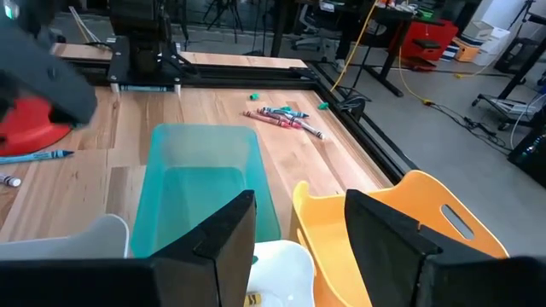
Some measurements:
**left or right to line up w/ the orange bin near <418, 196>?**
right

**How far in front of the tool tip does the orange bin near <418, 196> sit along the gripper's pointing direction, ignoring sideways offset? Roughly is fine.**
approximately 22 centimeters

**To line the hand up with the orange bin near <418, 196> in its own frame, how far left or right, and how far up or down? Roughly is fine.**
17 centimeters right, 12 centimeters down

